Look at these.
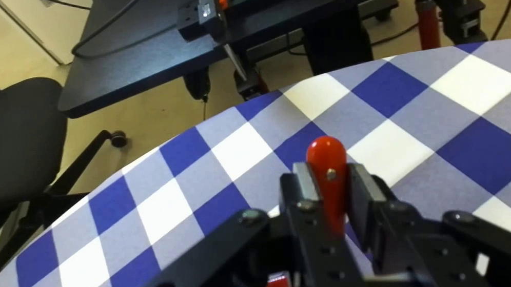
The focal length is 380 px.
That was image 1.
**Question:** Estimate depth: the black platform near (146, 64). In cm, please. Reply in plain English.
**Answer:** The black platform near (146, 64) sits about 39.3 centimetres away.

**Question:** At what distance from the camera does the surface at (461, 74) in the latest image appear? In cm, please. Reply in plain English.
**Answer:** Estimated at 27.6 centimetres.

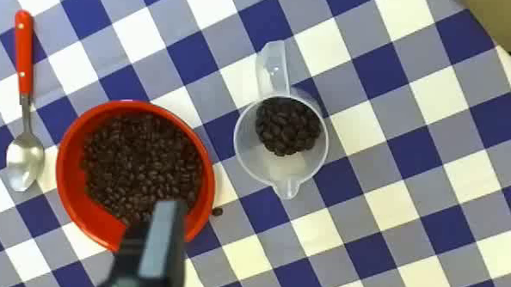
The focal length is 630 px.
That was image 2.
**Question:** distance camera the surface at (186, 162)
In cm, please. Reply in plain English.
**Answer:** The depth is 63.3 centimetres.

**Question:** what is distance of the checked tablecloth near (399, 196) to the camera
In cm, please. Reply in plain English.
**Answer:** About 63.1 centimetres.

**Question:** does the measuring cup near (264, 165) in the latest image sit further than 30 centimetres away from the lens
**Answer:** Yes.

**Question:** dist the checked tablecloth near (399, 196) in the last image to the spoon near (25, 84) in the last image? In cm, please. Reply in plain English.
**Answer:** Approximately 40.1 centimetres.

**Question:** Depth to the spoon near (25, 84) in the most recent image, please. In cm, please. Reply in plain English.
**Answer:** Looks like 65.5 centimetres.

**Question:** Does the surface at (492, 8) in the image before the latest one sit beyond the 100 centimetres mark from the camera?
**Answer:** Yes.

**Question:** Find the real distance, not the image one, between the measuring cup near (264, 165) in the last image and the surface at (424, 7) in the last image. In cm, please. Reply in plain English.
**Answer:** Roughly 20.8 centimetres in a straight line.

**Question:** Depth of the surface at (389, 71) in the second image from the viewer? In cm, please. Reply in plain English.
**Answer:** Approximately 60.3 centimetres.

